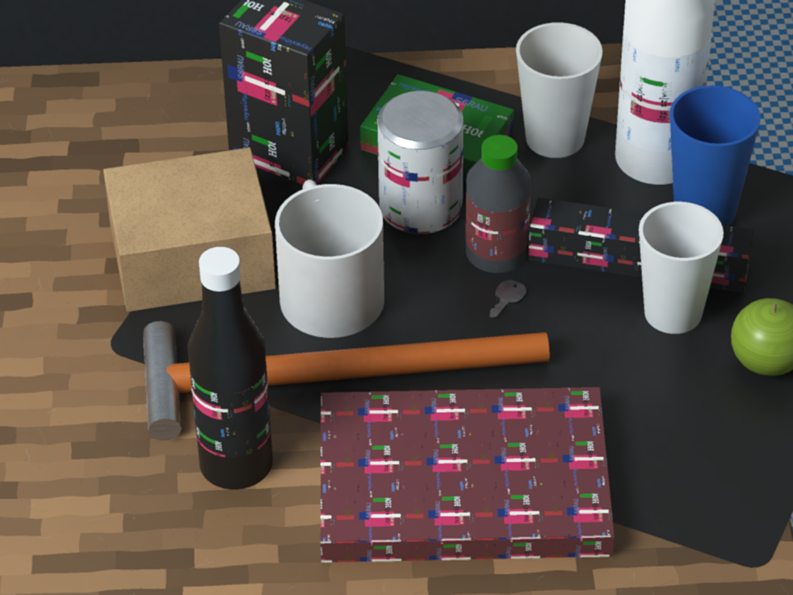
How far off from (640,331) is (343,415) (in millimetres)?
276

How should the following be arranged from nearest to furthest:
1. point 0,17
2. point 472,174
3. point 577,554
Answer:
point 577,554 < point 472,174 < point 0,17

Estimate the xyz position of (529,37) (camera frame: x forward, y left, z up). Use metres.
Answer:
(2.313, -0.119, 0.233)

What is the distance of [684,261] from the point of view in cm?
211.8

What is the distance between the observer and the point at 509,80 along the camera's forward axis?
2.425 meters

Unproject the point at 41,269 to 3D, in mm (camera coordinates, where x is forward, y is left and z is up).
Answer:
(2257, 310, 24)

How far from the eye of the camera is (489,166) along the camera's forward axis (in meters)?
2.177

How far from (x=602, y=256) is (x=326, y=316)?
0.249 m

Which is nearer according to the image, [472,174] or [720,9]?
[472,174]

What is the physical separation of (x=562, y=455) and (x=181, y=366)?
327mm

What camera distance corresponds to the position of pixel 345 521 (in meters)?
2.024

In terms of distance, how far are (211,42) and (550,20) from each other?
0.349 meters

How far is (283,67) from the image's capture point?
2235 millimetres

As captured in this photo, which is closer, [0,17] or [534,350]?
[534,350]

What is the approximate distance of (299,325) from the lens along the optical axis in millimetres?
2198

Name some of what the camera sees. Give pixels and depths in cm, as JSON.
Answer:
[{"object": "cup", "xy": [557, 86], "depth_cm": 227.4}, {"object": "box", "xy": [186, 225], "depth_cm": 219.3}]

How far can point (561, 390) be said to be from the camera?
2117 mm

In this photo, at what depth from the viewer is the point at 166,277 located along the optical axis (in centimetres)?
219.9
